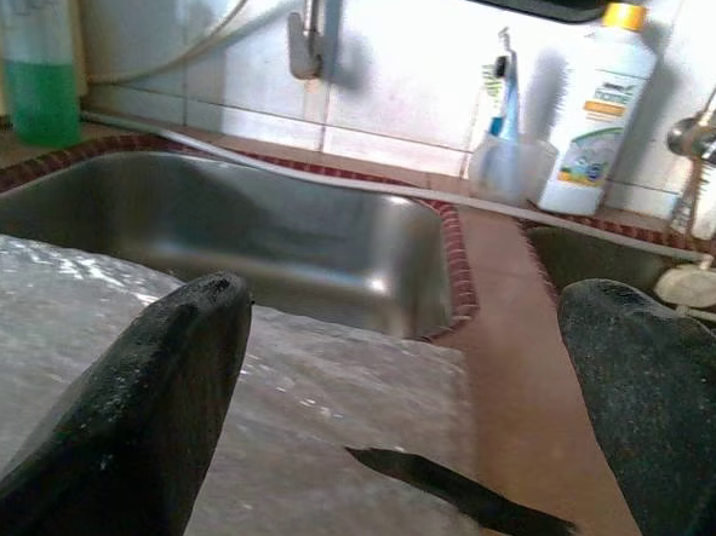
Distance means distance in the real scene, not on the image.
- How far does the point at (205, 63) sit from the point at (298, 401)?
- approximately 54.1 centimeters
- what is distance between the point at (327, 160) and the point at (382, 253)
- approximately 14.1 centimeters
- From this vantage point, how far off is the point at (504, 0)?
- approximately 53.8 centimeters
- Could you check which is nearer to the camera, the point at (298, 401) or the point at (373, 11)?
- the point at (298, 401)
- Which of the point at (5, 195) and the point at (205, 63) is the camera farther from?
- the point at (205, 63)
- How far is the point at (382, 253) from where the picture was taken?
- approximately 59.8 centimeters
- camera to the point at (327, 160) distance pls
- approximately 62.4 centimeters
